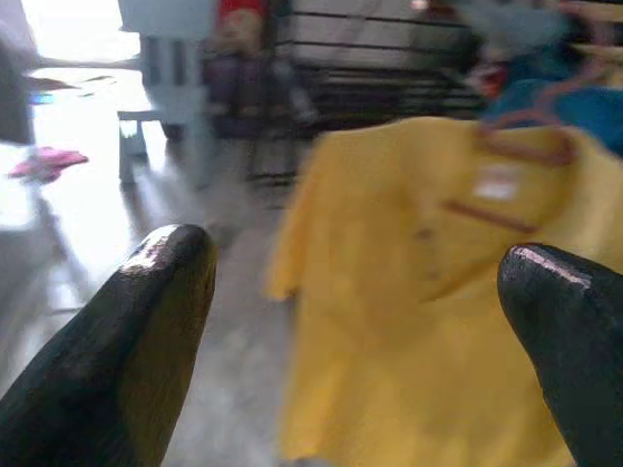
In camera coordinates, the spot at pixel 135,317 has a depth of 7 cm.
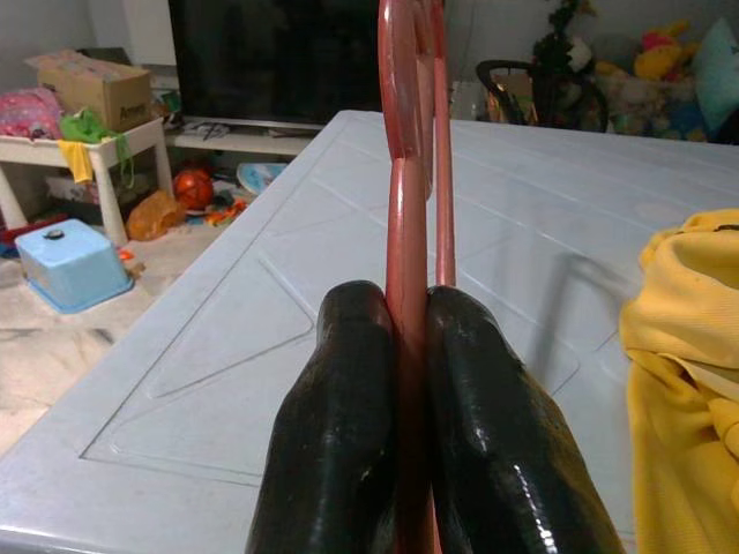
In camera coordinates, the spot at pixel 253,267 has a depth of 31 cm.
